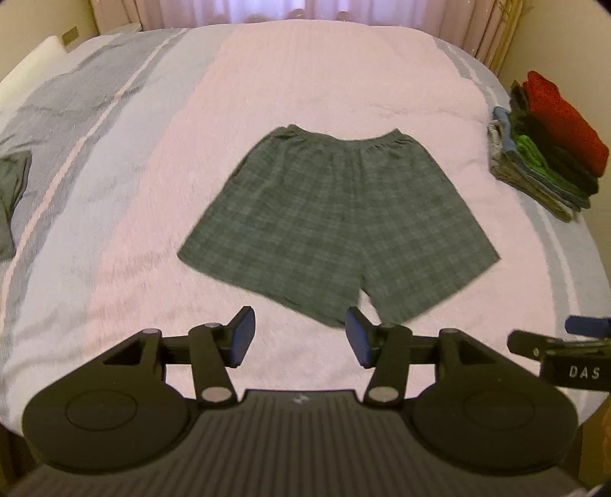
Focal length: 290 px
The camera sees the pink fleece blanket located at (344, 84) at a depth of 66.7 cm.
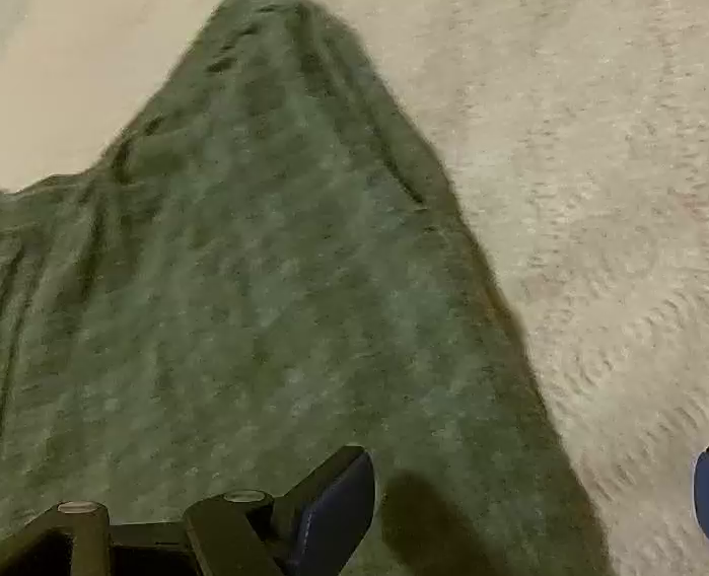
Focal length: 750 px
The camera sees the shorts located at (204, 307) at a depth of 22.8 cm.
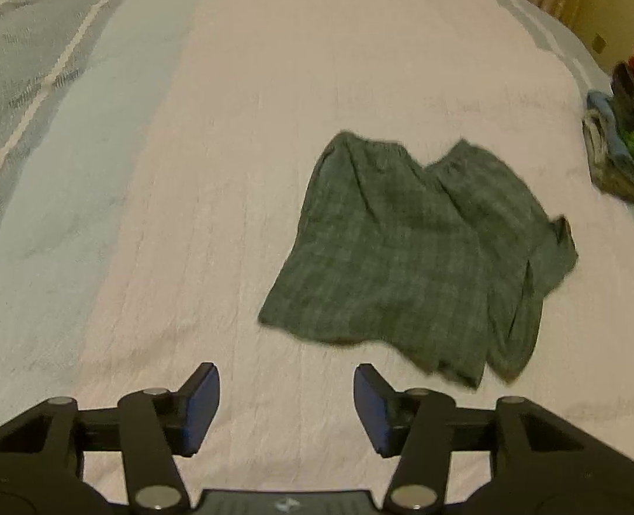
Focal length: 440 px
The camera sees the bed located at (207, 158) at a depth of 61.7 cm.
